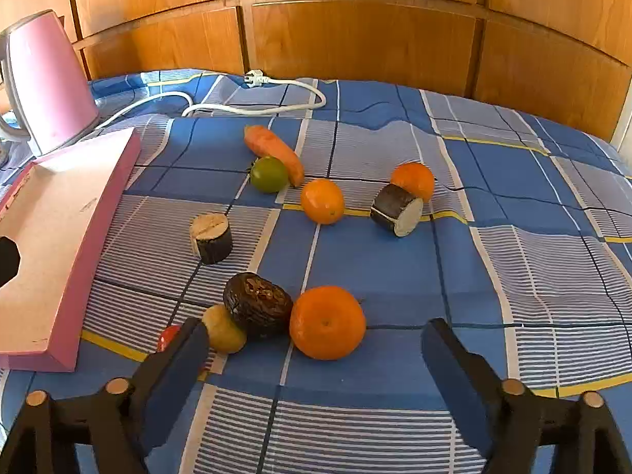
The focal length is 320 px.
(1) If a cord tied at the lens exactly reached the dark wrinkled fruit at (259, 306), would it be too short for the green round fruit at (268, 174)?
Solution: yes
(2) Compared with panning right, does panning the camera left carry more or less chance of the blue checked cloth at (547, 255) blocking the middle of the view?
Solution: less
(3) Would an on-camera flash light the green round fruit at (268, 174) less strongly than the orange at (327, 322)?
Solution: yes
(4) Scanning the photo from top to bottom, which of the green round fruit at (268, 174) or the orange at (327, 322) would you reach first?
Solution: the green round fruit
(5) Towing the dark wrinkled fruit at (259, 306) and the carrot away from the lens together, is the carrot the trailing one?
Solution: no
